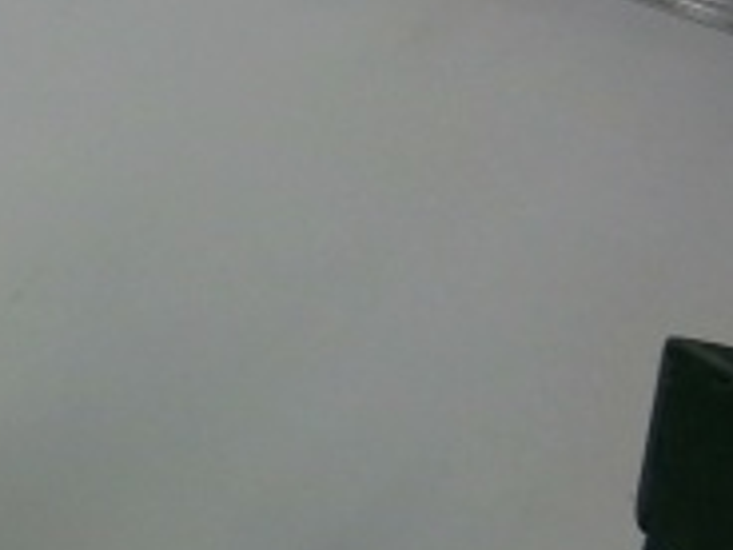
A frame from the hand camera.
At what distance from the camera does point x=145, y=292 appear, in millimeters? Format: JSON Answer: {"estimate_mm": 250}
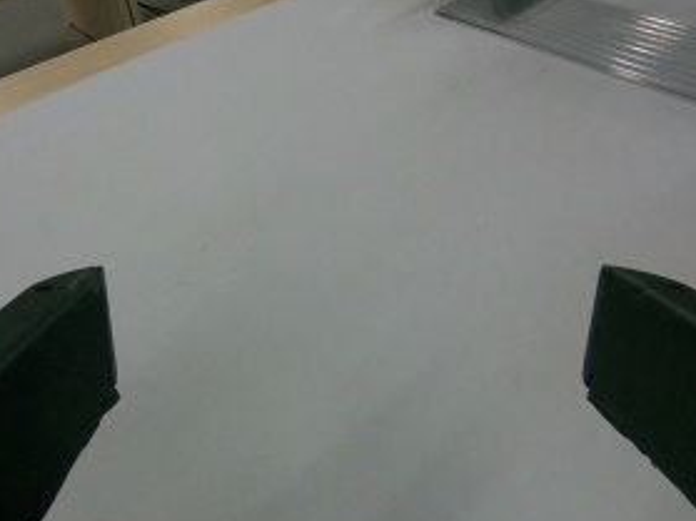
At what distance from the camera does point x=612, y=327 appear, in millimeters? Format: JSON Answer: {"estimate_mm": 95}
